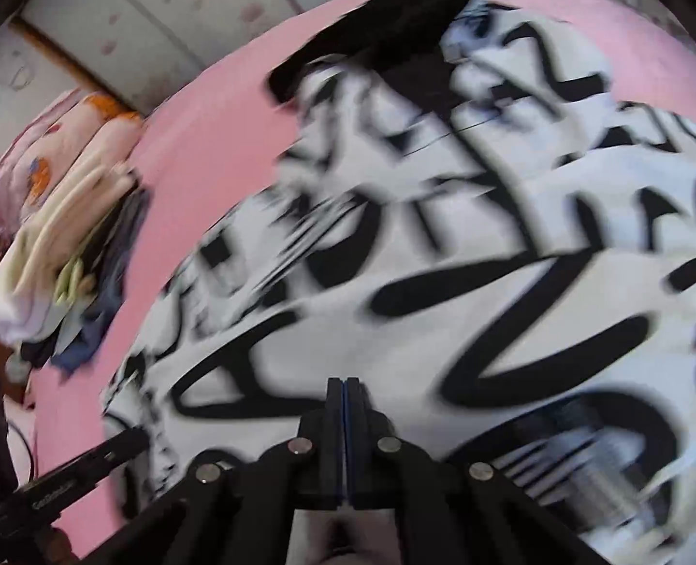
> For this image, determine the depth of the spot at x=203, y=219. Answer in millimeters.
Approximately 293 millimeters.
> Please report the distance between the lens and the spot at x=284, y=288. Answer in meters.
Its depth is about 0.159 meters.
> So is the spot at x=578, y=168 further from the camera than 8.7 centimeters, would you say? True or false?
True
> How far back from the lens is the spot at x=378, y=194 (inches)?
Maybe 6.3 inches.
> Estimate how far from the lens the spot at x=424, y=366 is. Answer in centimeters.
Around 12.0 centimeters.
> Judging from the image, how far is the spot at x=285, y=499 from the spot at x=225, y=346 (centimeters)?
About 11.7 centimeters, straight-line.
